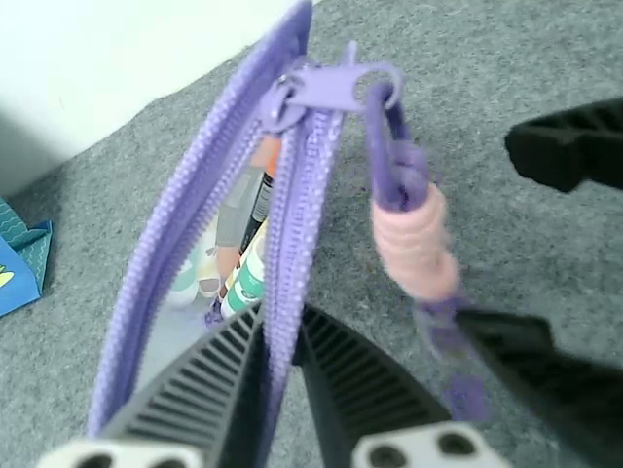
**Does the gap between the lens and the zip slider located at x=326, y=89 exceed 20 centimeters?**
Nope

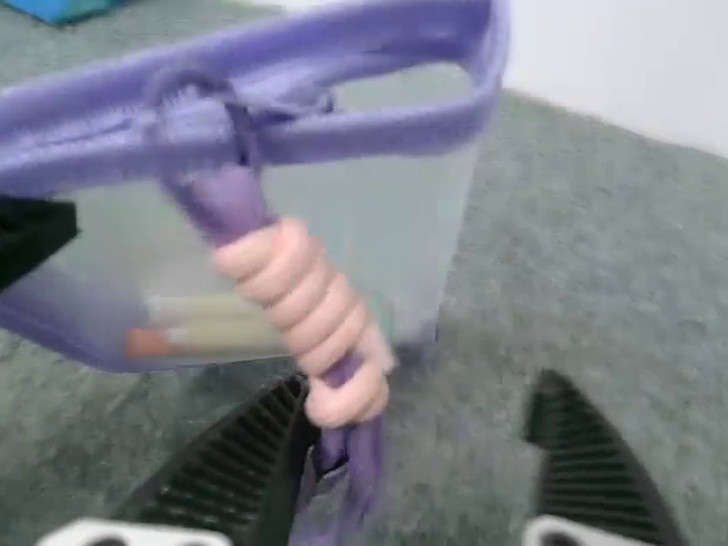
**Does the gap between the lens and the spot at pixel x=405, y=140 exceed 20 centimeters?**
Nope

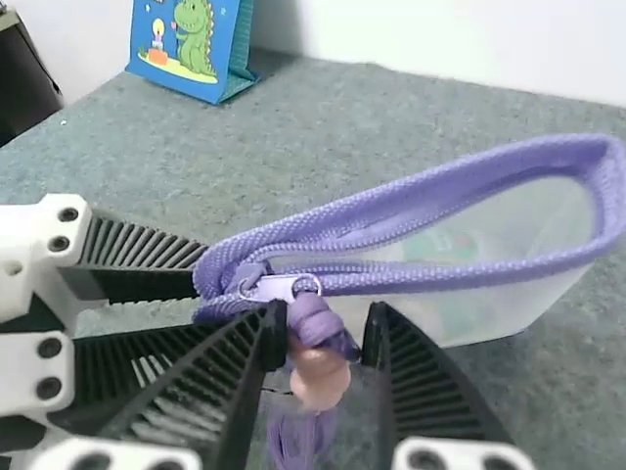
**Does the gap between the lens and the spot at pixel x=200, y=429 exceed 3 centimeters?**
Yep

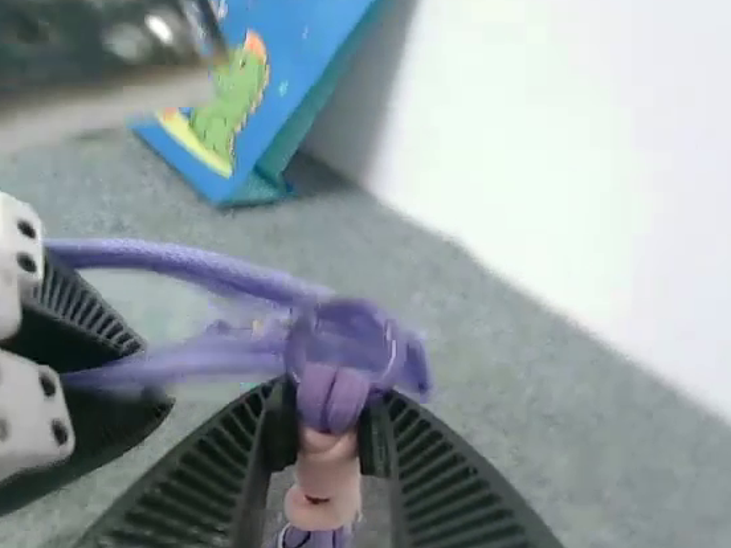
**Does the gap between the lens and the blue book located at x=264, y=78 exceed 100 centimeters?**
Nope

